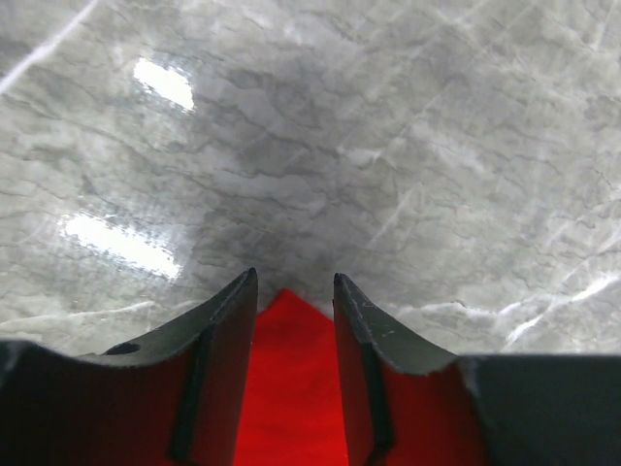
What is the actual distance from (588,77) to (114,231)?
19.4 cm

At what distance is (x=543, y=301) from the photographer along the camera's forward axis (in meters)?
0.184

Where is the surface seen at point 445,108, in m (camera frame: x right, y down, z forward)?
(0.052, -0.049, 0.145)

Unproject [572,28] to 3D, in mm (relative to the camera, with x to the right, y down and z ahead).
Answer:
(101, -79, 144)

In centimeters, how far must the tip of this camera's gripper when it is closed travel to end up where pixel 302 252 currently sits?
1.2

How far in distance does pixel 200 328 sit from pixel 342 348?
4.4 centimetres

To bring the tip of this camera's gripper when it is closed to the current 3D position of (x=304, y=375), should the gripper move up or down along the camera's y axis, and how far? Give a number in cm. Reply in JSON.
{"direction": "down", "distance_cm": 4.5}

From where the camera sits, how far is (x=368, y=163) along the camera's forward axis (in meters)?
0.146

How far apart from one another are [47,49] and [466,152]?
151 mm

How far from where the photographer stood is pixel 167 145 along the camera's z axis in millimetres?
131

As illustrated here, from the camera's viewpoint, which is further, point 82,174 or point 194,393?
point 82,174

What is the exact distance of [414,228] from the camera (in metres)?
0.159

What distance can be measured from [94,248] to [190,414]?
0.300 ft

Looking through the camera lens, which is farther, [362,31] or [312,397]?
[312,397]

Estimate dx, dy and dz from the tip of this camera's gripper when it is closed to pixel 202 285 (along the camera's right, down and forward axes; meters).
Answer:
(-0.036, 0.002, 0.001)

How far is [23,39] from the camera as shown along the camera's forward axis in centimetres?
11.5

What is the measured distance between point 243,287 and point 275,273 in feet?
0.100

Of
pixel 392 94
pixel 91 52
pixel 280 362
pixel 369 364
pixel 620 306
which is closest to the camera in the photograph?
pixel 369 364

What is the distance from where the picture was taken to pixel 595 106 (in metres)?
0.156

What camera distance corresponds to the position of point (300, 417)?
17.9 centimetres

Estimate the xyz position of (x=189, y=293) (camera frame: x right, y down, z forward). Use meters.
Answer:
(-0.047, 0.023, 0.150)

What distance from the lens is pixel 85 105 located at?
123 mm

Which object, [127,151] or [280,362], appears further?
[280,362]

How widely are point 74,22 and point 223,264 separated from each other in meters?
0.092

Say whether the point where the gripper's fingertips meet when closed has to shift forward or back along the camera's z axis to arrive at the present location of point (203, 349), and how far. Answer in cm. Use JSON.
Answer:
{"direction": "back", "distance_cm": 6.9}

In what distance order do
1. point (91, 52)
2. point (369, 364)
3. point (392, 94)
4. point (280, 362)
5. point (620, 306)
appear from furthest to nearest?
point (620, 306) → point (280, 362) → point (392, 94) → point (91, 52) → point (369, 364)

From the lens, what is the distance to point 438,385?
0.128 ft
